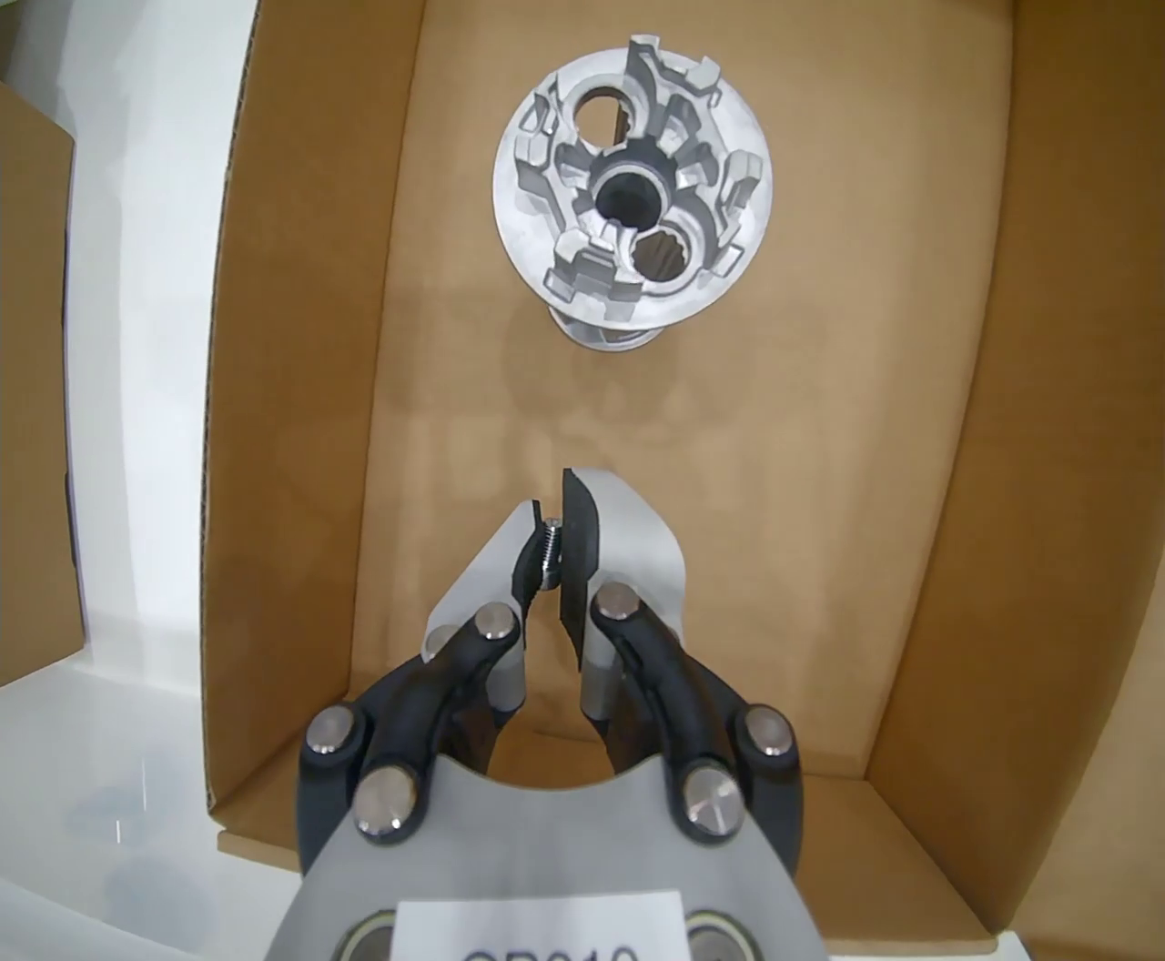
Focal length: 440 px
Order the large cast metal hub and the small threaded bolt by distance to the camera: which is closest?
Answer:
The large cast metal hub.
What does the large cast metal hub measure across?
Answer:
Around 6.0 cm.
